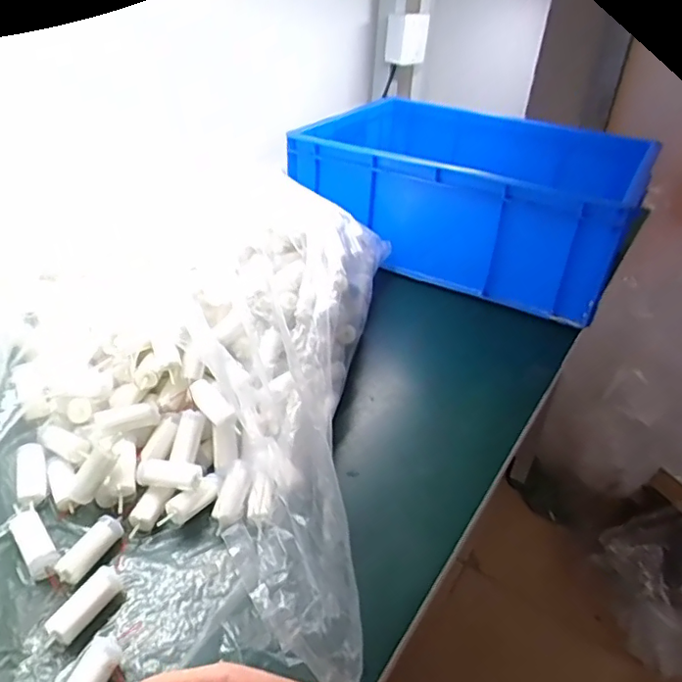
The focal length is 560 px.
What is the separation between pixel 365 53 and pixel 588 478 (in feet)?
3.58

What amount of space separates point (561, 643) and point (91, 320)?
1.14 metres

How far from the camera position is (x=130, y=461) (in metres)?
0.45

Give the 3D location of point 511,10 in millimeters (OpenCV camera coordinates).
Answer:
(348, -674, 1147)

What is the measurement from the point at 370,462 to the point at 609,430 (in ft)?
3.27

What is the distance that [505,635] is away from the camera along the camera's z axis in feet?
4.01

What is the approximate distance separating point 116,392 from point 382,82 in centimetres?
94.8

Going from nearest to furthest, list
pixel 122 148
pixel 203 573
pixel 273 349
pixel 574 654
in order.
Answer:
pixel 203 573, pixel 273 349, pixel 574 654, pixel 122 148

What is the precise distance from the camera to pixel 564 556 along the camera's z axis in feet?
4.13

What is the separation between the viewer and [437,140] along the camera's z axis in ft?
3.34

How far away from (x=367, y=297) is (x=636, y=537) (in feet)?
3.09

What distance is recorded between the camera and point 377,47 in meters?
1.15

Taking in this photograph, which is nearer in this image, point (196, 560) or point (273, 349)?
point (196, 560)

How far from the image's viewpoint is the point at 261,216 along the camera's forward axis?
63.5 centimetres

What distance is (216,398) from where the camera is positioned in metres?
0.47

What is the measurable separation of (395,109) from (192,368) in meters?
0.71

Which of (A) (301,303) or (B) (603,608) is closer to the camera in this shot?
(A) (301,303)

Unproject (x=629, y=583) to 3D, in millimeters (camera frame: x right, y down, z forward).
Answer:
(601, 505, 1172)

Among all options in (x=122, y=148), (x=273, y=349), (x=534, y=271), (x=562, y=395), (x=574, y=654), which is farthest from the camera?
(x=122, y=148)

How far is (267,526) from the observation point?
0.39 m

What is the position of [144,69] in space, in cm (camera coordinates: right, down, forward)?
(-49.3, -68.3, 141.4)

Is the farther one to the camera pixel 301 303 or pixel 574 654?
pixel 574 654

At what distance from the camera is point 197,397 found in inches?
18.67
